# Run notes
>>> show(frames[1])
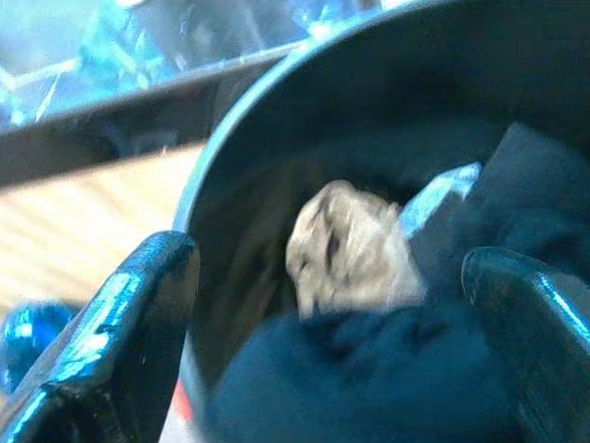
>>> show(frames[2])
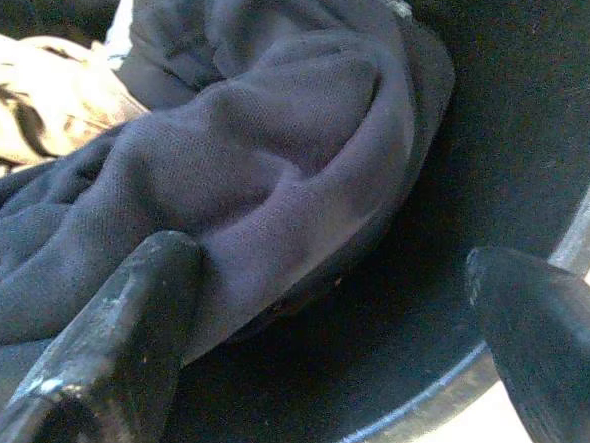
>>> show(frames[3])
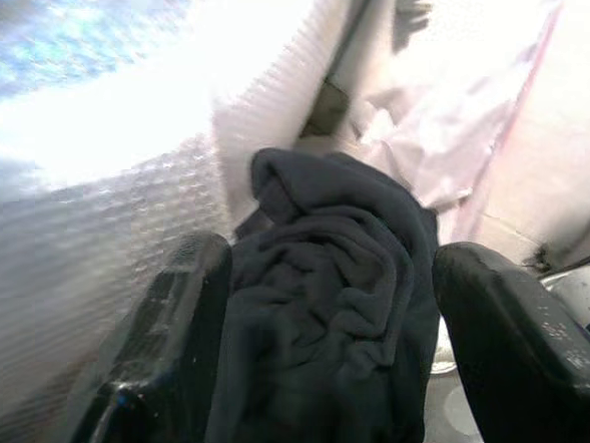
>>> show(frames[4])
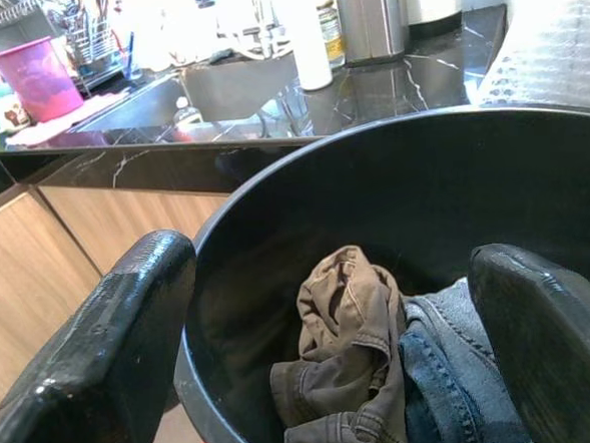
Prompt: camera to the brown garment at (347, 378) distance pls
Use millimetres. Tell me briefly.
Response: I'd say 290 millimetres.

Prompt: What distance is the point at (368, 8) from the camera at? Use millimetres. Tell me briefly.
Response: Looks like 676 millimetres.

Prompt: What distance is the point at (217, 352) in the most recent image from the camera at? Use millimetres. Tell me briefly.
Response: I'd say 252 millimetres.

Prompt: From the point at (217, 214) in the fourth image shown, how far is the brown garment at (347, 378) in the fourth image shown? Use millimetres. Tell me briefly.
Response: Roughly 151 millimetres.

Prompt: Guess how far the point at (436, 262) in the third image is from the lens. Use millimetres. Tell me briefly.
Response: 104 millimetres.

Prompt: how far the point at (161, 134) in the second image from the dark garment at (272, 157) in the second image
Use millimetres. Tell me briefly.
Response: roughly 31 millimetres

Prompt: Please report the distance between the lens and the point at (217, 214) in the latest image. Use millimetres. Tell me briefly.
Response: Close to 257 millimetres.

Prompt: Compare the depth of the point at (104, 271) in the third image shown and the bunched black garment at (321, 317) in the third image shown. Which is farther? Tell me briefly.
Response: It's the point at (104, 271) in the third image shown.

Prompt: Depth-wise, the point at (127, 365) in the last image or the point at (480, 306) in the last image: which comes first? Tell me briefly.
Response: The point at (127, 365) in the last image is nearer.

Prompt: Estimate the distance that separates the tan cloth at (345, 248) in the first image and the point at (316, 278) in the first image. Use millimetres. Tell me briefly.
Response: The distance is about 30 millimetres.

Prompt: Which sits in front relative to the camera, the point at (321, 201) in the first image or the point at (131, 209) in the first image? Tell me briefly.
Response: Pretty sure it's the point at (321, 201) in the first image.

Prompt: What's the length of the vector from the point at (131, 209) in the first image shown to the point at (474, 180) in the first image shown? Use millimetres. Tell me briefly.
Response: roughly 487 millimetres

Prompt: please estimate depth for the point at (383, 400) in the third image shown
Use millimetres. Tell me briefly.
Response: The point at (383, 400) in the third image shown sits about 184 millimetres away.

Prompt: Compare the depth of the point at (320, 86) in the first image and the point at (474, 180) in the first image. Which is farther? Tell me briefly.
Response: The point at (474, 180) in the first image is the farther one.

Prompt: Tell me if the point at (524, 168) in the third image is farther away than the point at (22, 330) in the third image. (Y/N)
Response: Y

